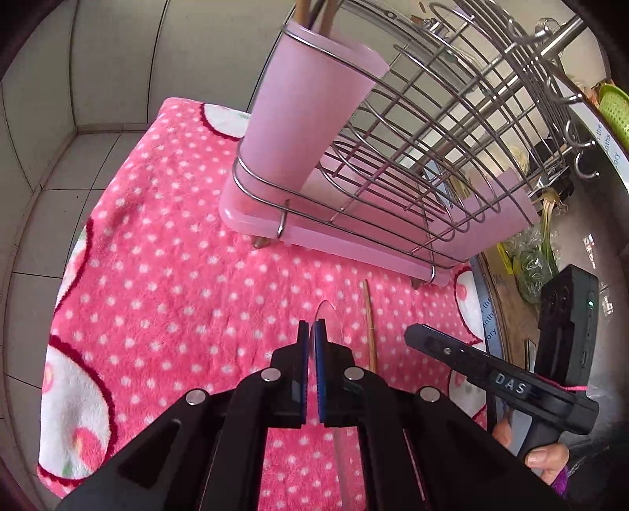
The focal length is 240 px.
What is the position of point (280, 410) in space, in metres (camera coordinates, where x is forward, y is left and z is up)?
(0.068, 0.010, -0.046)

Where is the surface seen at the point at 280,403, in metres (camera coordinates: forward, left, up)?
(0.071, 0.011, -0.045)

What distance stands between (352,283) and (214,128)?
0.756 ft

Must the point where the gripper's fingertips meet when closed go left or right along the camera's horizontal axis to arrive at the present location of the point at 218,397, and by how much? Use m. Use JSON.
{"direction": "left", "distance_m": 0.033}

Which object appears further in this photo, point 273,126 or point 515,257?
point 515,257

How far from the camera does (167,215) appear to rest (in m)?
0.176

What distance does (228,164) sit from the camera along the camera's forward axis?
8.75 inches

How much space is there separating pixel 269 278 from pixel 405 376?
168mm

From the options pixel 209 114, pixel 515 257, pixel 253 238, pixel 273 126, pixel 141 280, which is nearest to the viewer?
pixel 273 126

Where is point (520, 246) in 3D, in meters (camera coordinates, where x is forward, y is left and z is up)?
(0.411, -0.485, 0.048)

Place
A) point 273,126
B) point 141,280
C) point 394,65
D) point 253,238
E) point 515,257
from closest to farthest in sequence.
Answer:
point 273,126
point 141,280
point 253,238
point 515,257
point 394,65

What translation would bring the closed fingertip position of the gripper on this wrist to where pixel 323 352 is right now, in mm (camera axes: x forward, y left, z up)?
(-33, -5, -1)

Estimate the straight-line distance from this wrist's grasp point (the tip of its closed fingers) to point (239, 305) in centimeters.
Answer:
7.3

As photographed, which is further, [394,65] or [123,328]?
[394,65]

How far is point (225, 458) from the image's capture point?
4.3 centimetres

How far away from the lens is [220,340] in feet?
0.526

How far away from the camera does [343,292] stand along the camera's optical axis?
22.6cm

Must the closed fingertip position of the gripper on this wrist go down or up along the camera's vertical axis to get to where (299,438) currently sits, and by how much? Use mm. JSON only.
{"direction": "down", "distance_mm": 98}

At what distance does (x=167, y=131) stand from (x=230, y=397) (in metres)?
0.258

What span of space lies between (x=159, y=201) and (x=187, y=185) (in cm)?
3.1

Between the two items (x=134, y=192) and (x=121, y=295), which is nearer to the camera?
(x=121, y=295)

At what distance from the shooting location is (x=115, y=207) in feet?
0.491

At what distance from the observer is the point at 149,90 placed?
1.799ft

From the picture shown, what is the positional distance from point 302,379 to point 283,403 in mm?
13

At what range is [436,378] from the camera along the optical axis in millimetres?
237

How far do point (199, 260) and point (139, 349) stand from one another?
8.4 cm

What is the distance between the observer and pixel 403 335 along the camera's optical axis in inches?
9.40
